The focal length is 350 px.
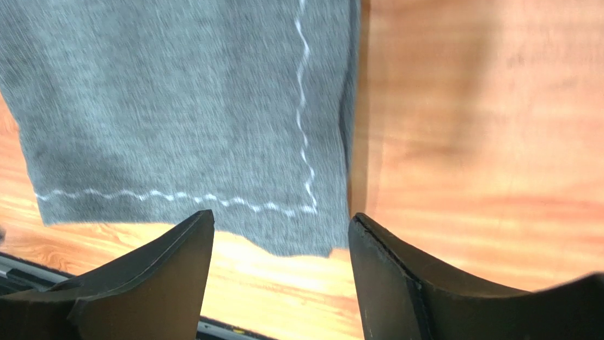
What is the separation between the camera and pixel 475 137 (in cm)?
16.4

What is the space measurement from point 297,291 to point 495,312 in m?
0.221

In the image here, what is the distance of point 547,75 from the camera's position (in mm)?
144

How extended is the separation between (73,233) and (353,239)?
0.307m

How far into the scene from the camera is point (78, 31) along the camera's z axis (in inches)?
8.19

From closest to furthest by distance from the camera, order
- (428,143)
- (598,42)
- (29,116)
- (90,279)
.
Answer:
(90,279) < (598,42) < (428,143) < (29,116)

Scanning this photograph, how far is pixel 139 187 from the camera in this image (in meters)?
0.247

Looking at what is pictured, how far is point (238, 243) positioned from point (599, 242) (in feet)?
0.660

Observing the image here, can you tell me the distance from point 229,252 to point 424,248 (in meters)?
0.138

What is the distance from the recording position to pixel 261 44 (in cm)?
17.6

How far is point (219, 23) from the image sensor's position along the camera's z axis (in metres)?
0.177

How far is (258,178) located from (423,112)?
0.101 m

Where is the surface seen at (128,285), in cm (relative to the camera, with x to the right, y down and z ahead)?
(-3.6, 2.4, 7.0)

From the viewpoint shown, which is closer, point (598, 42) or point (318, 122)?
point (598, 42)

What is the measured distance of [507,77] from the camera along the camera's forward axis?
14.9 centimetres

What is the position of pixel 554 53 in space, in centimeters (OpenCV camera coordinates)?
(9.6, -4.4, 14.0)

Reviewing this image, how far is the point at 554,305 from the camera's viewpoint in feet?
0.135

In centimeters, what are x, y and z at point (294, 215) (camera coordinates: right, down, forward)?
(-0.5, 2.8, 21.5)

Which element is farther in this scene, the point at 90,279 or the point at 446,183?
the point at 446,183

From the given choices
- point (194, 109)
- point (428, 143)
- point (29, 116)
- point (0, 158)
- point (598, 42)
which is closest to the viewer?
point (598, 42)

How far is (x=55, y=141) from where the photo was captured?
0.251m

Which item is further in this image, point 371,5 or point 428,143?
point 428,143

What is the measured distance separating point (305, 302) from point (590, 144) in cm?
19.0
